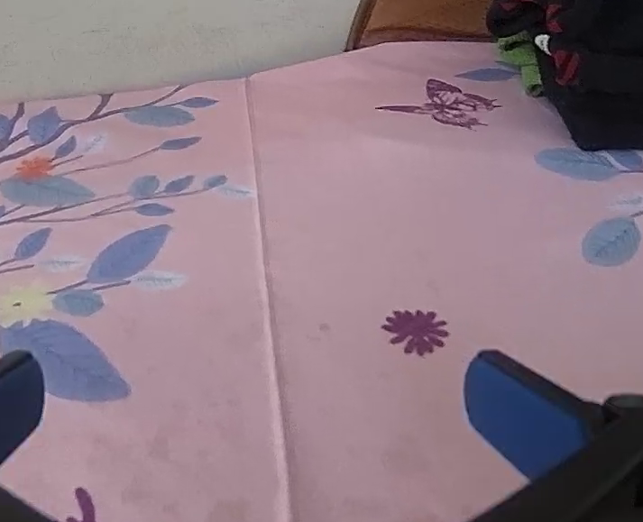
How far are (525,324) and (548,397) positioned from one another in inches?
6.11

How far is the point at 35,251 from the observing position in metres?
0.316

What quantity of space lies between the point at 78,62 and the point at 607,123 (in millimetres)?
360

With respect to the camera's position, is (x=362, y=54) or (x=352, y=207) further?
(x=362, y=54)

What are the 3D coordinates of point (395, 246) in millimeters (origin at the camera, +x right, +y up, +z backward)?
(34, 6, -304)

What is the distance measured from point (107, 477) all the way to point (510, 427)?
144 mm

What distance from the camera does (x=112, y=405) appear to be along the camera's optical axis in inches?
9.28

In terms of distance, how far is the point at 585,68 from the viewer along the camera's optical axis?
319 mm

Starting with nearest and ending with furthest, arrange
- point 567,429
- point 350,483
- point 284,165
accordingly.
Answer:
point 567,429 → point 350,483 → point 284,165

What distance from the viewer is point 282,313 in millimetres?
274

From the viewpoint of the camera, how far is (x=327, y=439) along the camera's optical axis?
223 mm

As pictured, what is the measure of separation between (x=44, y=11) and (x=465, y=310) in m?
0.355

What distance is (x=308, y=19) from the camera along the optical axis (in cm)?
47.1

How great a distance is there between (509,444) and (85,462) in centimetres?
15.2

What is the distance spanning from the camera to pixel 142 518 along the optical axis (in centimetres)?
19.8

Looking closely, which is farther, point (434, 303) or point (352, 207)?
point (352, 207)

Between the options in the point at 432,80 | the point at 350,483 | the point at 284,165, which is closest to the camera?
the point at 350,483

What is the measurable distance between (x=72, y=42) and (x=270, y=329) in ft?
0.981

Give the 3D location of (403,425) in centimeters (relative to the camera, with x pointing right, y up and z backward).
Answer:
(2.9, -5.7, -22.6)

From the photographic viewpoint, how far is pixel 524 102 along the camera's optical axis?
1.331ft

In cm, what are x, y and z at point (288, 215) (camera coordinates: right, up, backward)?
(-1.6, 2.2, -32.9)

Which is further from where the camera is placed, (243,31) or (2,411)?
(243,31)

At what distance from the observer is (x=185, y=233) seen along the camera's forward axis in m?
0.323
